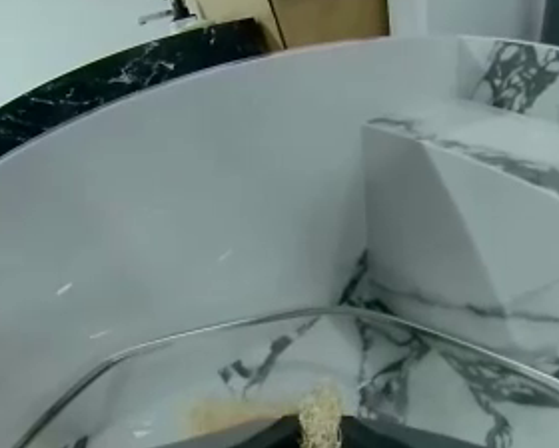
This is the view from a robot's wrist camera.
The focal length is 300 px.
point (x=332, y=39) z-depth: 500 millimeters
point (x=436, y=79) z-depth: 160 millimeters
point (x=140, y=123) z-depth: 112 millimeters
